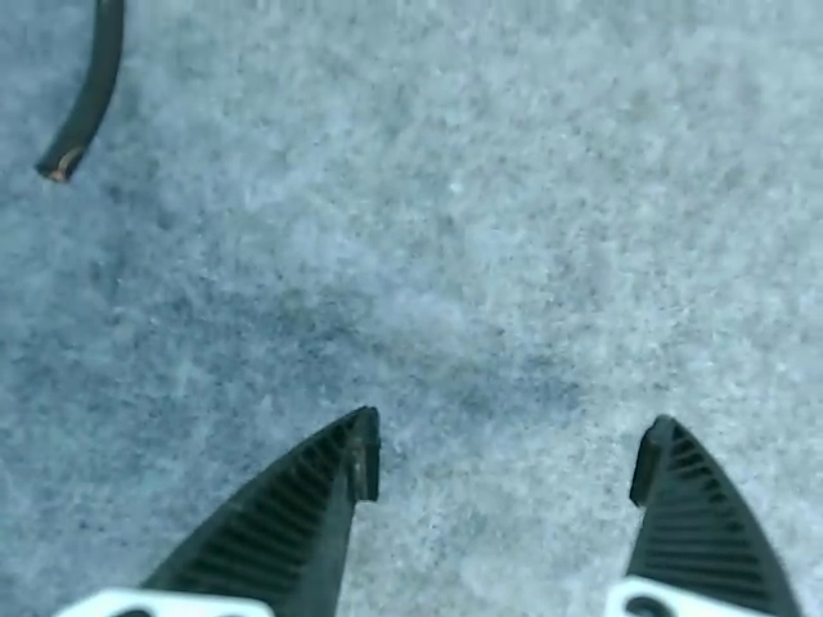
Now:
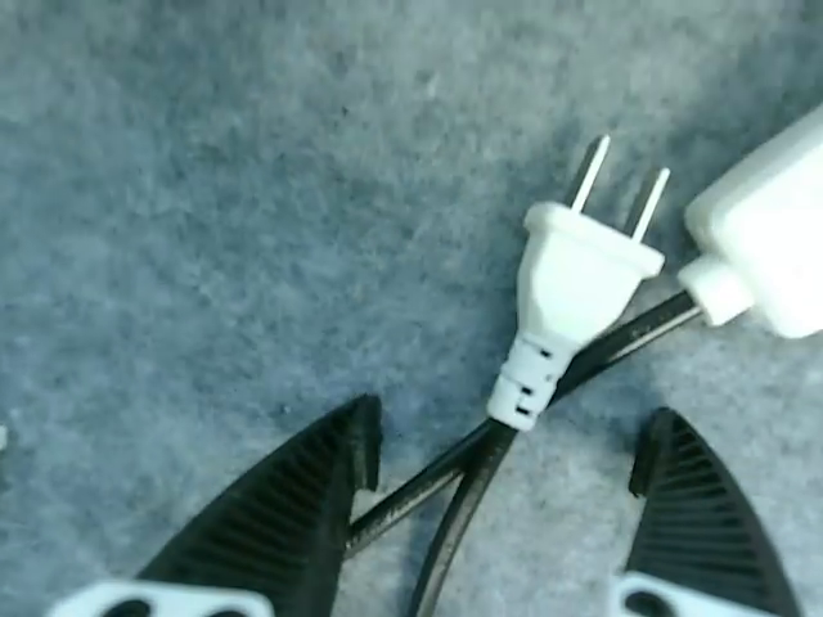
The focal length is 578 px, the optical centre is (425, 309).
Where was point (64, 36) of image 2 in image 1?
out of view
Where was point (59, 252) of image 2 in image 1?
out of view
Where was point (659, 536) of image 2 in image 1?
on the gripper
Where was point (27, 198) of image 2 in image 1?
out of view
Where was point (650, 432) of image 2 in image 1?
on the gripper
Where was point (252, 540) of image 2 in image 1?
on the gripper
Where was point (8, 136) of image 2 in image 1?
out of view
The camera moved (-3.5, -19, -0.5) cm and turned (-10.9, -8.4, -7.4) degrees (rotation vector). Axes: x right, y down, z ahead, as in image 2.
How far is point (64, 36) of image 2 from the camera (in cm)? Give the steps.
Same point in image 1: out of view, so can't triangulate
Depth ≈ 11.0 cm
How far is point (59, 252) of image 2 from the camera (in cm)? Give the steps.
Same point in image 1: out of view, so can't triangulate
Depth ≈ 11.6 cm
